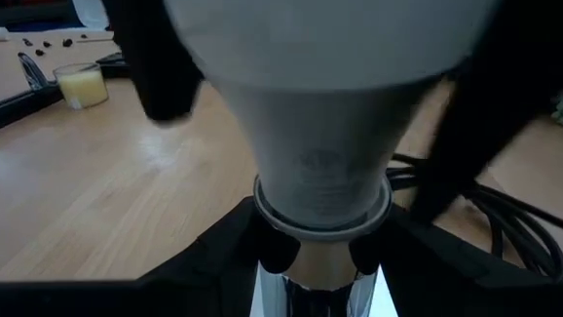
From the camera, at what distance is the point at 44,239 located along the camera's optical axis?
19.8 cm

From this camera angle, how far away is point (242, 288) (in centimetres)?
7.7

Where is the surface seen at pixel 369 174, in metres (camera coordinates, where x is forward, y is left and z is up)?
(0.072, -0.020, -0.004)

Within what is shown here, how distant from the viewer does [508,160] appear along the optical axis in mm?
262

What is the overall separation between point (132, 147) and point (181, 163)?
5.9 centimetres

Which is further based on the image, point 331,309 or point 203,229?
point 203,229

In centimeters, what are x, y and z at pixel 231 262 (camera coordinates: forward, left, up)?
(6.7, 1.1, -2.2)

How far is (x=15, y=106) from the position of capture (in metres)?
0.35

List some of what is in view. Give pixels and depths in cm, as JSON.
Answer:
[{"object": "lightbulb", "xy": [324, 107], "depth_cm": 5.6}]

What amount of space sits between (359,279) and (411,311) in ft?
0.06

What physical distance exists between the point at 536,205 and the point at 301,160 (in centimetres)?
22.7

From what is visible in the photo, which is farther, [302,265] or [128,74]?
[128,74]

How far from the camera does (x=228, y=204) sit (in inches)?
8.75

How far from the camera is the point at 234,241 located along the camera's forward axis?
74 millimetres

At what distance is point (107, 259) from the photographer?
184 millimetres

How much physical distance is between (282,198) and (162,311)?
45 mm

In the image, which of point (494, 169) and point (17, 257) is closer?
point (17, 257)

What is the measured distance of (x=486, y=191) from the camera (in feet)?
0.61
